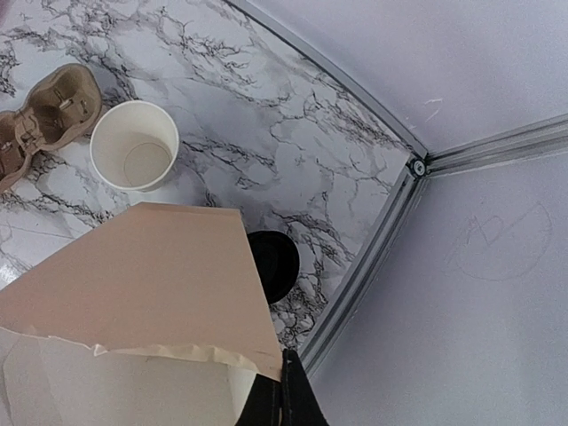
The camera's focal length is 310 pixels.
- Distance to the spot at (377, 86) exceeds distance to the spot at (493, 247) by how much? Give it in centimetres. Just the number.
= 14.1
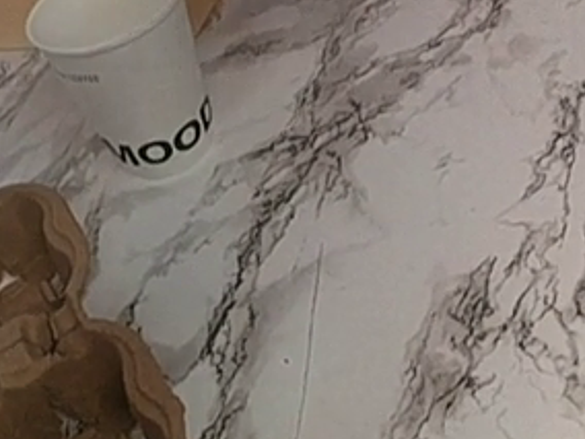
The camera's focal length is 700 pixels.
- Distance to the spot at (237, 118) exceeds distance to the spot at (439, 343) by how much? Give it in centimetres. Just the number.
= 11.7
